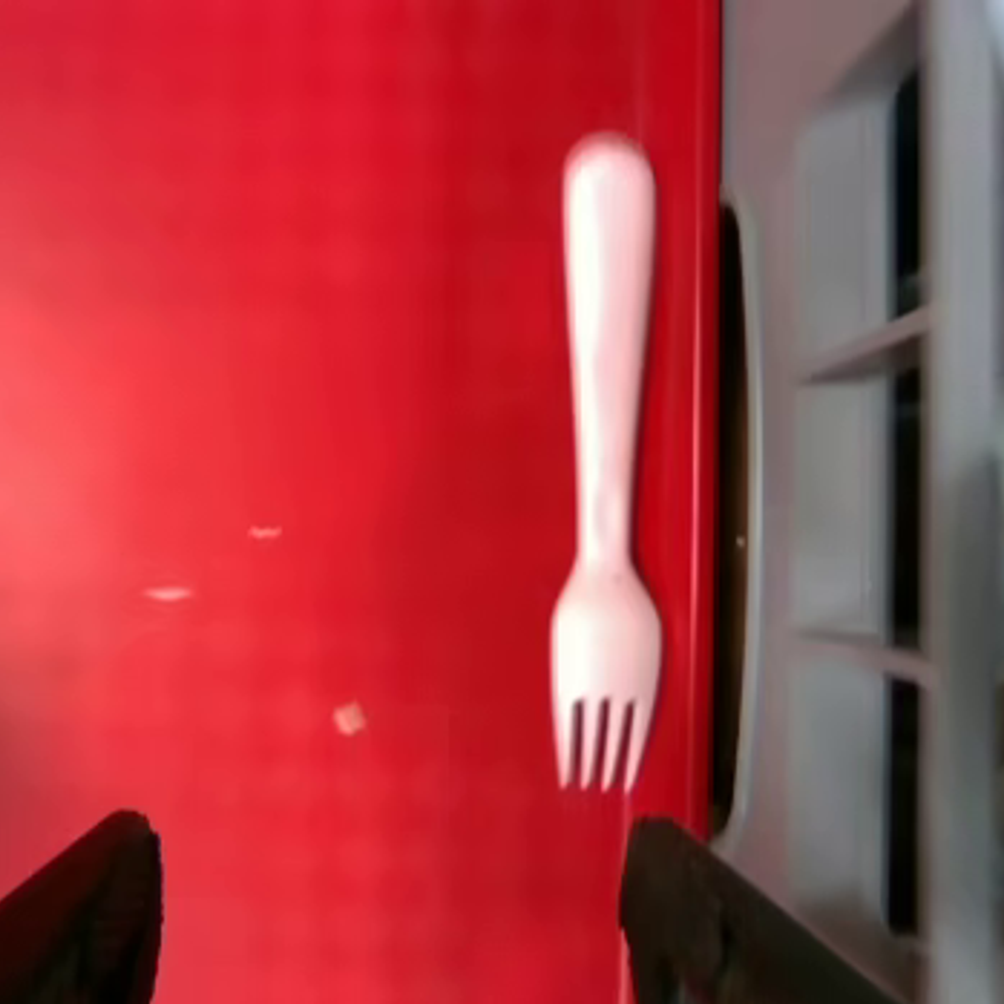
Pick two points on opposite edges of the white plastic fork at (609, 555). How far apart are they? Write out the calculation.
Physical size ≈ 16.4 cm
Opposite edges: (602, 789), (622, 136)
Size in pixels = sqrt((622 - 602)^2 + (789 - 136)^2) = 653 px
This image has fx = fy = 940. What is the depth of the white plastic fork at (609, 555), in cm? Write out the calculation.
Depth = focal length * physical size / size in pixels = 940 * 16.4 / 653 = 23.6 cm
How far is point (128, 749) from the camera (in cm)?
23.8
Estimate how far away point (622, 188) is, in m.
0.231
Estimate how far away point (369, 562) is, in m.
0.237
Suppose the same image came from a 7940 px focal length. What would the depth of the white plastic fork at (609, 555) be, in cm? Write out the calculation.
Depth = focal length * physical size / size in pixels = 7940 * 16.4 / 653 = 199.4 cm
